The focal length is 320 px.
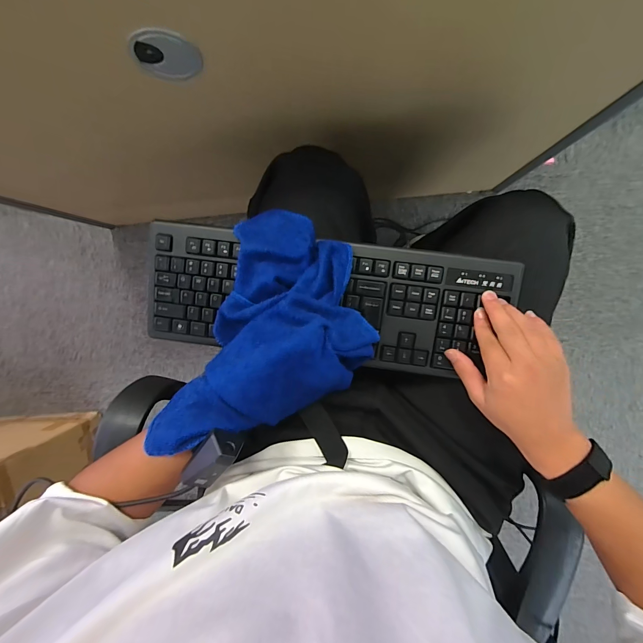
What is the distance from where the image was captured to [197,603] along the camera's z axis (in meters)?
0.202

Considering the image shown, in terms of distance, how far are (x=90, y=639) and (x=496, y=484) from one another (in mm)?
435

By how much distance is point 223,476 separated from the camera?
0.395 metres

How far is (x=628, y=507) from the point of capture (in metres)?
0.277

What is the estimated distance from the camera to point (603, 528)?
28.5 centimetres

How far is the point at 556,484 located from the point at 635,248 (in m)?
0.853

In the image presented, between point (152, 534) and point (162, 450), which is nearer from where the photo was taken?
point (152, 534)

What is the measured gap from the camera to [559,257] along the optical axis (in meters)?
0.393

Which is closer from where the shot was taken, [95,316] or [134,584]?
[134,584]

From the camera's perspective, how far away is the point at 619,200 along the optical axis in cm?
86.1

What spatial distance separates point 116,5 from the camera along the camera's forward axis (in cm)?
73.8

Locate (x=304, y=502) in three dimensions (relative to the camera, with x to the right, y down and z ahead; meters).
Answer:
(-0.016, 0.173, 0.303)

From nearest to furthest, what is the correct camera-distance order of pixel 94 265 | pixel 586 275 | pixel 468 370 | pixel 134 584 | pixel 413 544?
pixel 134 584
pixel 413 544
pixel 468 370
pixel 586 275
pixel 94 265

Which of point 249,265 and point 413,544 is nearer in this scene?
point 413,544

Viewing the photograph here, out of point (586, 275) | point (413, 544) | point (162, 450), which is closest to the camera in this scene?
point (413, 544)

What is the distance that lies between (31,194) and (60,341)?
0.446 metres

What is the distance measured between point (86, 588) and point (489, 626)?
288 mm

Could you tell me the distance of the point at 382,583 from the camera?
22.5cm

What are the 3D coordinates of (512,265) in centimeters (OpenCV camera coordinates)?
(22.2, -6.5, 36.7)

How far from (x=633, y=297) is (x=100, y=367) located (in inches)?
64.40

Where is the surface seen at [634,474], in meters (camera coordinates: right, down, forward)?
(0.932, 0.455, 0.926)

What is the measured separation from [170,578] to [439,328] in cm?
33.6

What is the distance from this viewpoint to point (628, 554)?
26.9 cm
